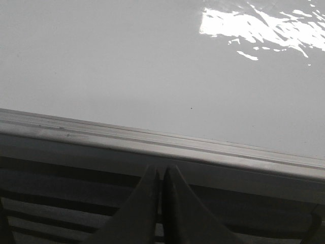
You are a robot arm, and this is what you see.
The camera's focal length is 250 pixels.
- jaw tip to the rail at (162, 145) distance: 88 millimetres
